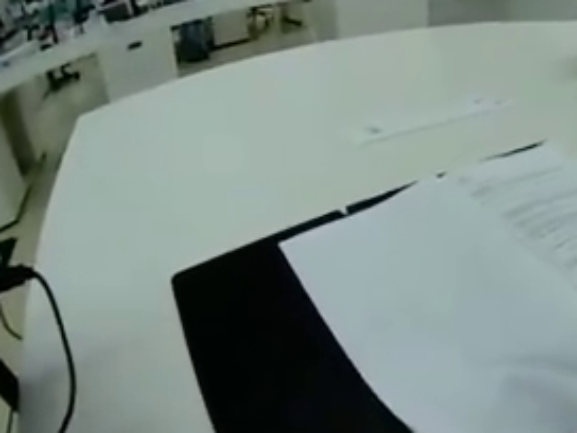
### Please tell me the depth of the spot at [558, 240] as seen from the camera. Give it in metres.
About 0.347 m from the camera.

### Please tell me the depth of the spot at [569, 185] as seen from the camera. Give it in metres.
About 0.415 m from the camera.

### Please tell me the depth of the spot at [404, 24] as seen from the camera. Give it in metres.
About 2.907 m from the camera.

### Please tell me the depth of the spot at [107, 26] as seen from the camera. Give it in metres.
About 2.769 m from the camera.

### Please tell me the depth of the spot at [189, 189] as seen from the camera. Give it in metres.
About 0.561 m from the camera.

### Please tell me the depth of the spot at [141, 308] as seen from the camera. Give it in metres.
About 0.400 m from the camera.

